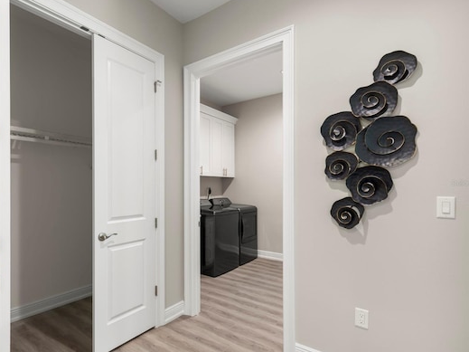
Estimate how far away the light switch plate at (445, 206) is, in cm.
155.3
